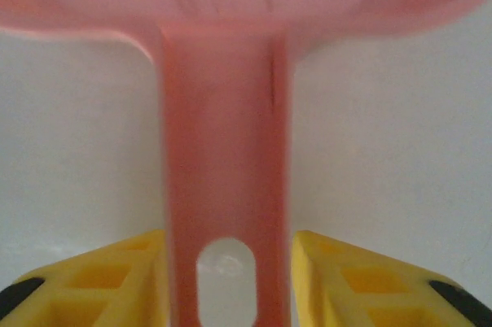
How distant is the handle at (226, 80) from the gripper fingertips in cm? Answer in JSON. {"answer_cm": 4.8}
Along the gripper's pointing direction, would the pink dustpan lie beyond a 6.1 cm advance? Answer in JSON. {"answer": false}
teleop check: sideways distance from claw to the pink dustpan in cm? Answer in JSON. Positive means right. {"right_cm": -0.4}
How much higher or lower than the tool line is the pink dustpan, as seen by the wrist camera in cm? Answer in JSON. Positive means down. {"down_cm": -6.1}
